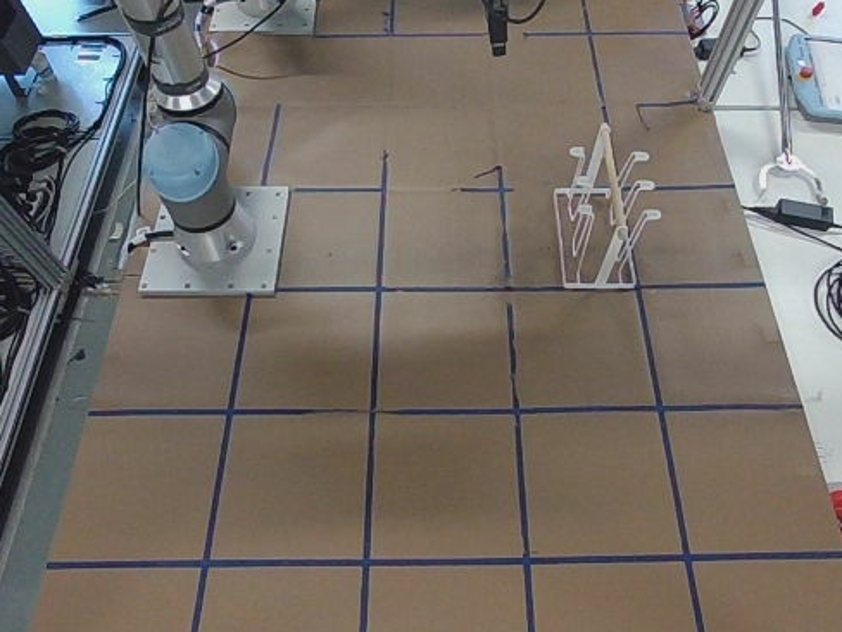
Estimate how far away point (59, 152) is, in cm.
222.7
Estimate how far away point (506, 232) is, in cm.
124.5
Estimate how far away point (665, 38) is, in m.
1.52
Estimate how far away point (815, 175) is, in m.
1.40
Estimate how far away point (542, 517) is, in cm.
97.5
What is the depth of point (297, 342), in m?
1.13
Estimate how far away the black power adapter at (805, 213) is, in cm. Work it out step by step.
Opposite edges: (776, 210), (834, 216)
True span ≈ 11.5 cm
Span in the image = √((834 − 776)² + (216 − 210)²) = 58 px
Focal length ≈ 640 px
Depth = focal length × true span ÷ span in the image = 640 × 11.5 ÷ 58 = 126.9 cm
